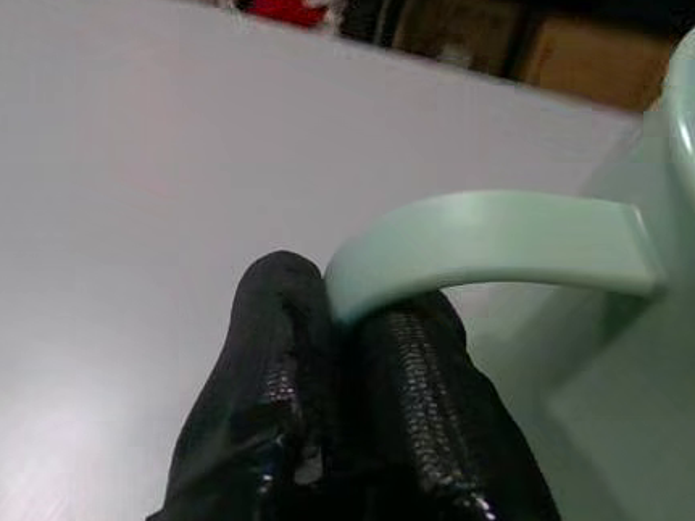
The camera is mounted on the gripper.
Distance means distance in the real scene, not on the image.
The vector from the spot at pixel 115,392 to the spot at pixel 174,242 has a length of eight centimetres.
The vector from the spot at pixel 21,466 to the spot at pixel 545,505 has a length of sixteen centimetres.
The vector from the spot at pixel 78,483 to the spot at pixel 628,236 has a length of sixteen centimetres.
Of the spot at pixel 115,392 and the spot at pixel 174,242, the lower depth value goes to the spot at pixel 115,392.
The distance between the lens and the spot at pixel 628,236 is eight centimetres.
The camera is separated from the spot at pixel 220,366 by seven centimetres.
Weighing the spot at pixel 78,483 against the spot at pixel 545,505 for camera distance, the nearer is the spot at pixel 545,505.
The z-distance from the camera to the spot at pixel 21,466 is seventeen centimetres.
